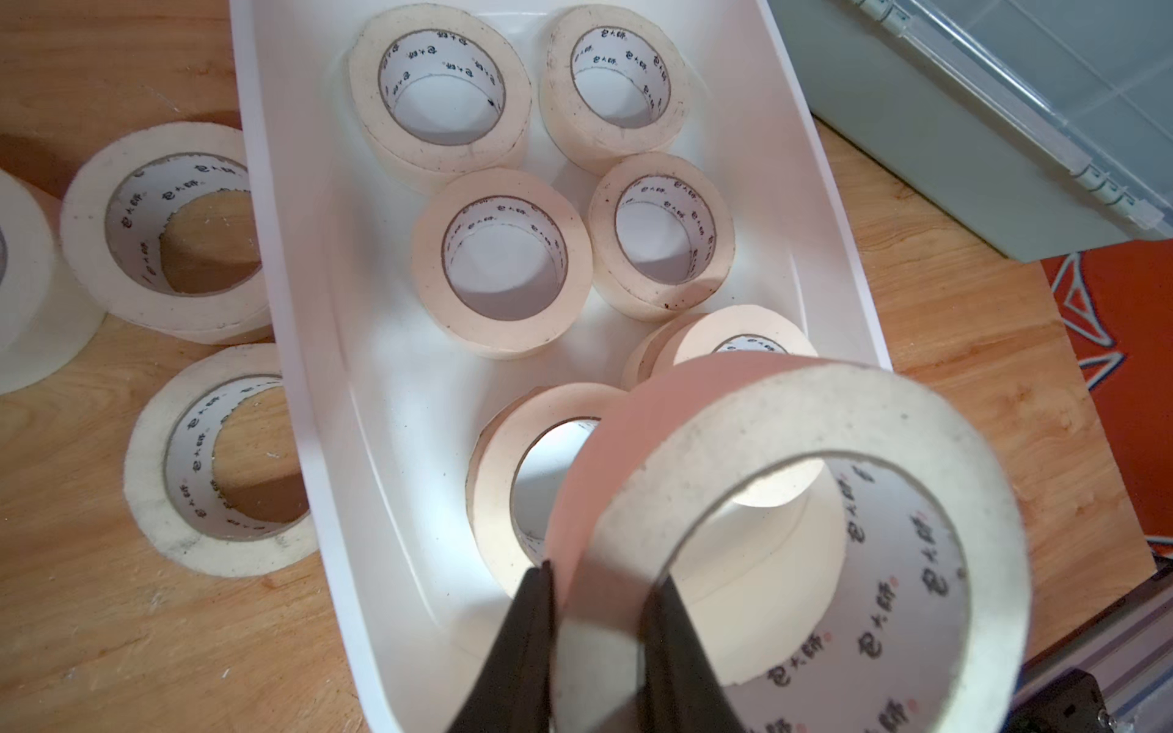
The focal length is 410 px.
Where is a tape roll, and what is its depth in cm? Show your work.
Pixel: (234, 545)
Endpoints: (189, 366), (233, 576)
Size in pixels = sqrt((233 - 189)**2 + (576 - 366)**2) = 215 px
Actual size ~ 10.4 cm
Depth = focal length * actual size / size in pixels = 410 * 10.4 / 215 = 19.8 cm
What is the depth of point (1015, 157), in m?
0.32
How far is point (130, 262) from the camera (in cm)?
22.6
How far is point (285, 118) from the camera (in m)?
0.21
